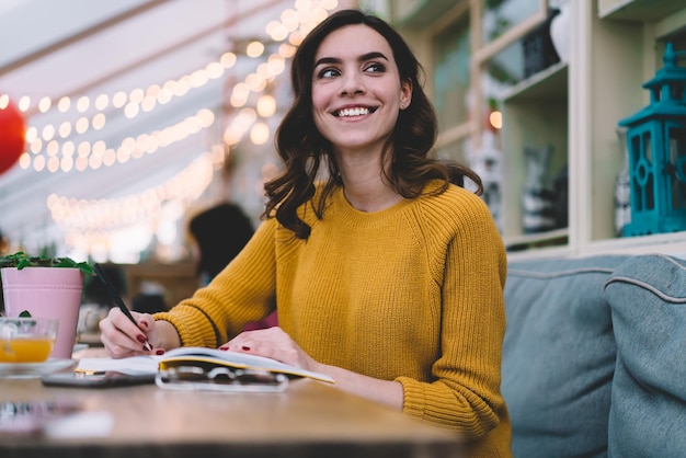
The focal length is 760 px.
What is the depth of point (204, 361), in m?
0.93
